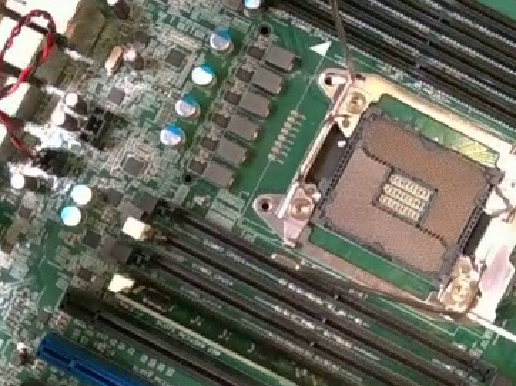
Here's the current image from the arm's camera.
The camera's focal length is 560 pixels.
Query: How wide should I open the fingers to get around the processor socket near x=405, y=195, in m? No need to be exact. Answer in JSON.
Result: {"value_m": 0.06}
